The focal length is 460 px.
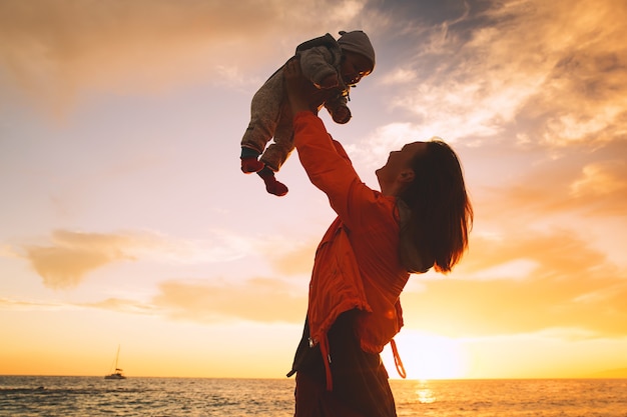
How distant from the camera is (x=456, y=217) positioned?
6.89 ft

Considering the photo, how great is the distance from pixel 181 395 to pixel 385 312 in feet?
210

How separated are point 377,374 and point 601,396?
73.5 m

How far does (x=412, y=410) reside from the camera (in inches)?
1822

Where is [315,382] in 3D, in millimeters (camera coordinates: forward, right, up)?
(1961, 6, -749)

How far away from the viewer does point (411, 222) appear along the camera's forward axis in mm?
2020

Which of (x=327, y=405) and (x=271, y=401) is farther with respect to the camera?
(x=271, y=401)

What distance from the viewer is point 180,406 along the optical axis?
140 ft

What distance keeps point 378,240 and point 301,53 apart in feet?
3.30

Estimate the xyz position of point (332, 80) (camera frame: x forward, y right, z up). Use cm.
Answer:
(207, 8, 58)

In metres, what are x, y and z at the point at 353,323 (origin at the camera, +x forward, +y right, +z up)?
(1.95, 0.17, -0.49)

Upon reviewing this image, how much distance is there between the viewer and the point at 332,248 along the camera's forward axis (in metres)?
2.07

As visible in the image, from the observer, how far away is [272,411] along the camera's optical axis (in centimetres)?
4091

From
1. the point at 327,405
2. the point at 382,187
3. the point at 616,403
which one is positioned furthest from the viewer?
the point at 616,403

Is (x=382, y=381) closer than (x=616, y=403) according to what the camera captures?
Yes

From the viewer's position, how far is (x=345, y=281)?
1899 millimetres

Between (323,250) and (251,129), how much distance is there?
0.79 meters

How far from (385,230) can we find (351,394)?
70 centimetres

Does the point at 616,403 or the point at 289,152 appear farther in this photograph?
the point at 616,403

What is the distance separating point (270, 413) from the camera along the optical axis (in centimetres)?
3928

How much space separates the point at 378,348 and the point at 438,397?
7557 cm

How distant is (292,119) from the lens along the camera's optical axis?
7.75 ft

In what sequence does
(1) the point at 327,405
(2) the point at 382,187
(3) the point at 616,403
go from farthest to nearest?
(3) the point at 616,403 → (2) the point at 382,187 → (1) the point at 327,405
